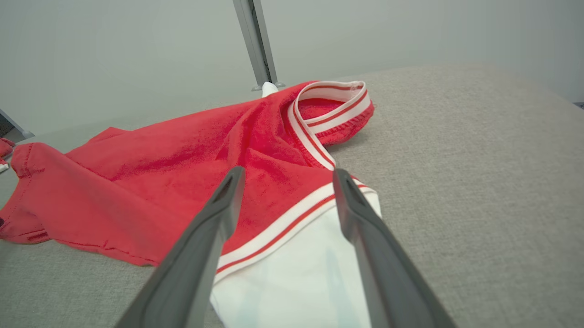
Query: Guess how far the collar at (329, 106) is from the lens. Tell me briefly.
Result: In this image, the depth of the collar at (329, 106) is roughly 22.5cm.
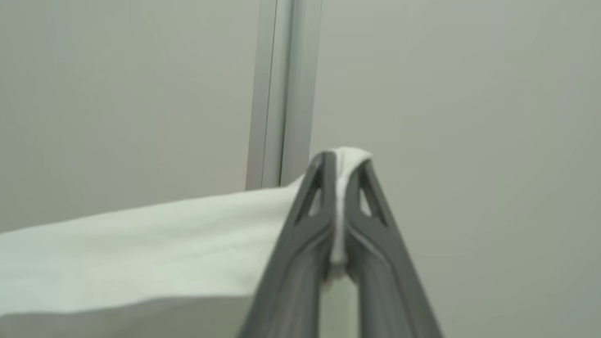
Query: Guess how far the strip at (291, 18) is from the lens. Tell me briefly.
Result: In this image, the depth of the strip at (291, 18) is roughly 45.1cm.
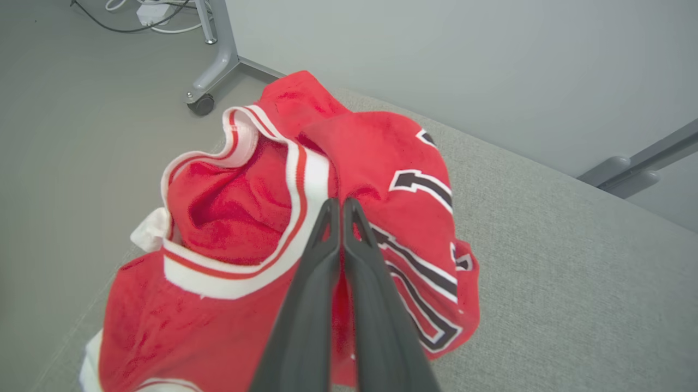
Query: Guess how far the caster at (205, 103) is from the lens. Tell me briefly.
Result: In this image, the depth of the caster at (205, 103) is roughly 75.8cm.
